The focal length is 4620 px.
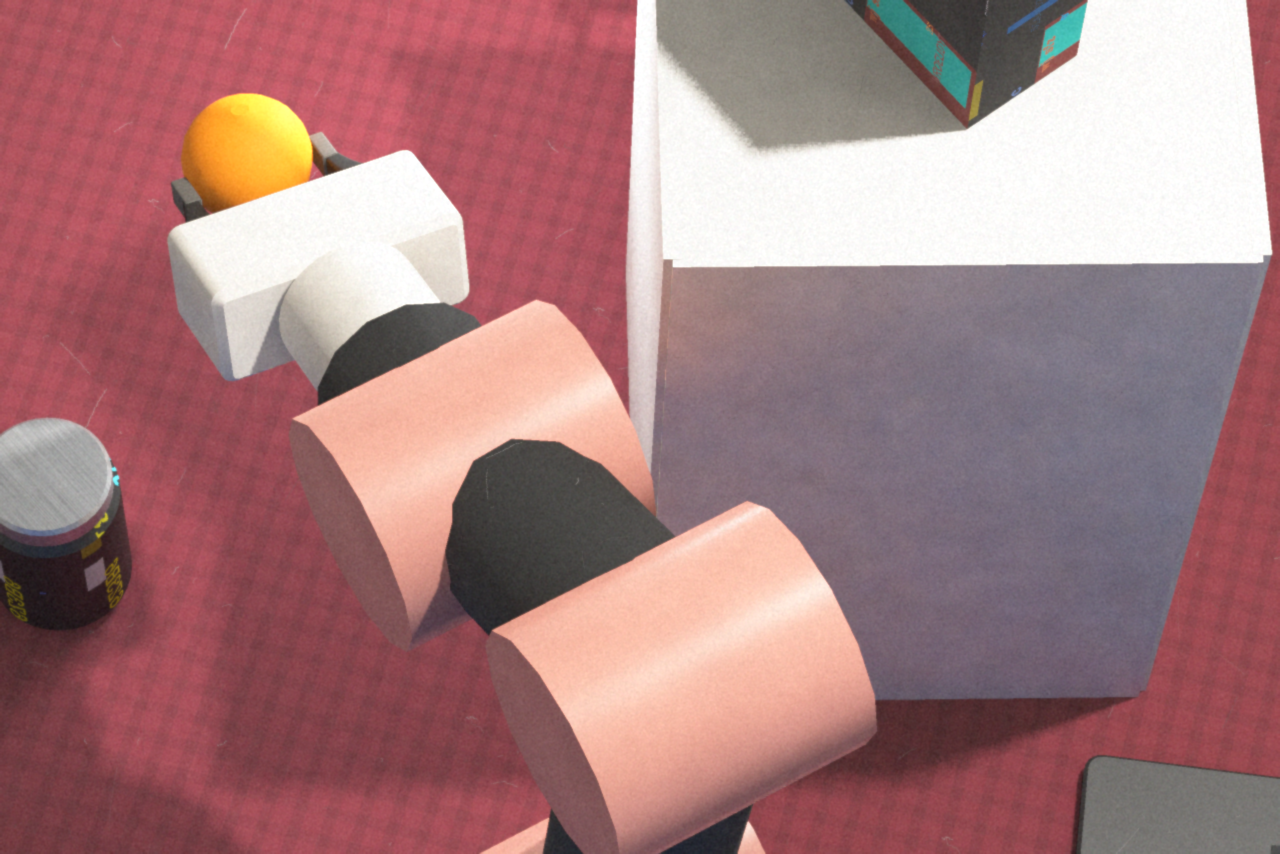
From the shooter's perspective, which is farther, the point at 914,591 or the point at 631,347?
the point at 631,347

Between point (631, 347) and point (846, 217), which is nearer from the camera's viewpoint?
point (846, 217)

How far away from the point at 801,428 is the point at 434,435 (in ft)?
0.774

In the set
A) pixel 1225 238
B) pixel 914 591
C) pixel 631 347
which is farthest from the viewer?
pixel 631 347

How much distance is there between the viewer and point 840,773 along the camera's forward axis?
2302mm

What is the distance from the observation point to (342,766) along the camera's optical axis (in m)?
2.297

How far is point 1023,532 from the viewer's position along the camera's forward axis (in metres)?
2.162

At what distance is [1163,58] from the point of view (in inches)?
78.42

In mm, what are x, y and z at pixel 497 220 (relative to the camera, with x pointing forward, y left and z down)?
(2449, 76, -109)

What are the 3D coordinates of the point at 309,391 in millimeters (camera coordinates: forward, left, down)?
(2397, 171, -18)

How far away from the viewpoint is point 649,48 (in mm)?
2073

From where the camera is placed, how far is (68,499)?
2243mm

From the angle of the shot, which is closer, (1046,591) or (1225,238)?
(1225,238)

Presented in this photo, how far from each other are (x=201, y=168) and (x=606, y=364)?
1.242 ft

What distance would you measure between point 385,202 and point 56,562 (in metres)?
0.319

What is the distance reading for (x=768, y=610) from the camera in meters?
1.788

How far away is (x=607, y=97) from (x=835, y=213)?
21.74 inches

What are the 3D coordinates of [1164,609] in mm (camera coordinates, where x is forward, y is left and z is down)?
(2246, -255, 89)

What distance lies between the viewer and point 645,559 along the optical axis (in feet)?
5.977

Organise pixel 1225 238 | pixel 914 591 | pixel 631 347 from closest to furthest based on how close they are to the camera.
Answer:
1. pixel 1225 238
2. pixel 914 591
3. pixel 631 347

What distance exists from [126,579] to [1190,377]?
589 mm

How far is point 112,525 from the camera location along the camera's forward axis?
7.429 feet
